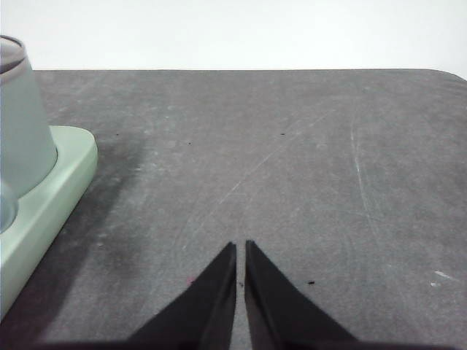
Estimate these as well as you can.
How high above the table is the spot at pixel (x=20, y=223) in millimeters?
55
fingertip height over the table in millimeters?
113
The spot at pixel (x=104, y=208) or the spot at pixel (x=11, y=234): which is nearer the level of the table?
spot at pixel (x=104, y=208)
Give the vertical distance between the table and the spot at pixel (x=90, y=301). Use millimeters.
0
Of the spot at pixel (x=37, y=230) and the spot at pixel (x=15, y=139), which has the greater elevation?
spot at pixel (x=15, y=139)
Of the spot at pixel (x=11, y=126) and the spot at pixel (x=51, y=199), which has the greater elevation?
spot at pixel (x=11, y=126)
